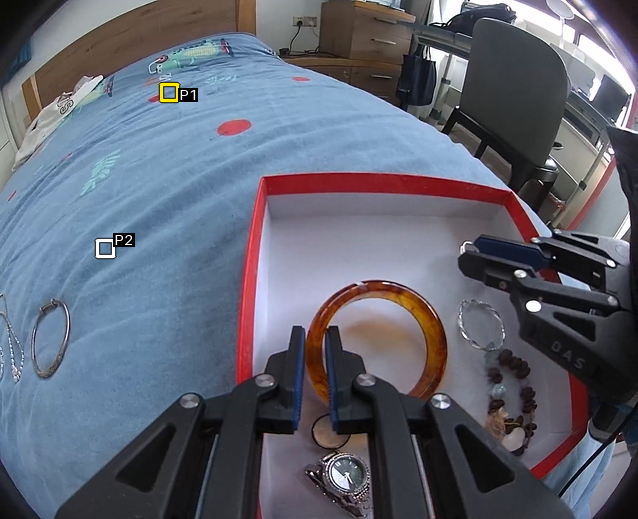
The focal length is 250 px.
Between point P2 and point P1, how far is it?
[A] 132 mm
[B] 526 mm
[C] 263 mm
[B] 526 mm
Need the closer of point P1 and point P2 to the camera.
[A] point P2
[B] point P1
[A] point P2
